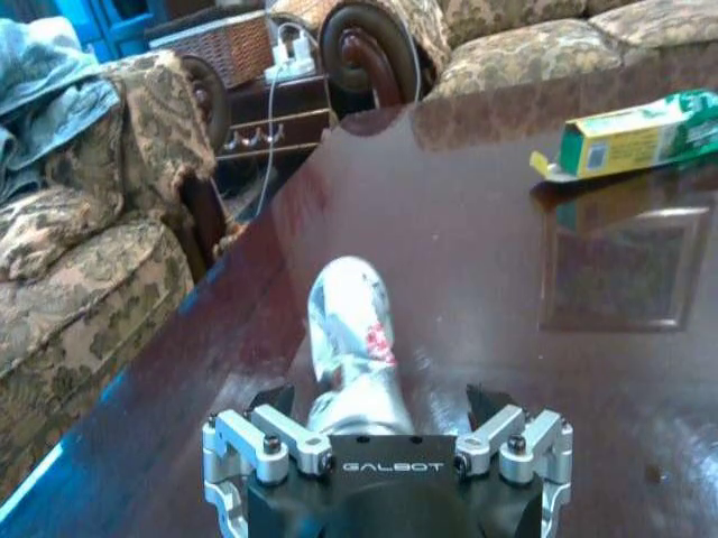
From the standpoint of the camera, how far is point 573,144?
363 millimetres

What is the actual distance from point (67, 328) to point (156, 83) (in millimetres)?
468

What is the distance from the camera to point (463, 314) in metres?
0.28

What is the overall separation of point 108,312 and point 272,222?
38.6 centimetres

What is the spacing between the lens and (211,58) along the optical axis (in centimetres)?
143.7

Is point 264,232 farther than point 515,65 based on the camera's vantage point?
No

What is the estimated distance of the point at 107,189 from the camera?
2.649 ft

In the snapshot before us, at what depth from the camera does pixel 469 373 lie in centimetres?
24.0

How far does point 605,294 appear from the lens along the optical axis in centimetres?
26.1

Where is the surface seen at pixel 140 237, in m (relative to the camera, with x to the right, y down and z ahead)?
(-0.466, -0.060, 0.759)

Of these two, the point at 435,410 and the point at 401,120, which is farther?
the point at 401,120

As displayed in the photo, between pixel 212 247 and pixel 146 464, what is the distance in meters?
0.78

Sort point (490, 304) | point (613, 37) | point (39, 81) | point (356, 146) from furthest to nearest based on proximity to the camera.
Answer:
1. point (613, 37)
2. point (39, 81)
3. point (356, 146)
4. point (490, 304)

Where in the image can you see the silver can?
[353, 336]

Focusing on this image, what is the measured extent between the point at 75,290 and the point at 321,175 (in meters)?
0.47

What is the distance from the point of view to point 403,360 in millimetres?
262

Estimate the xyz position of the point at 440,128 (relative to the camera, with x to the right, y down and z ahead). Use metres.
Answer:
(0.130, -0.184, 0.607)

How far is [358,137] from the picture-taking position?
680 millimetres
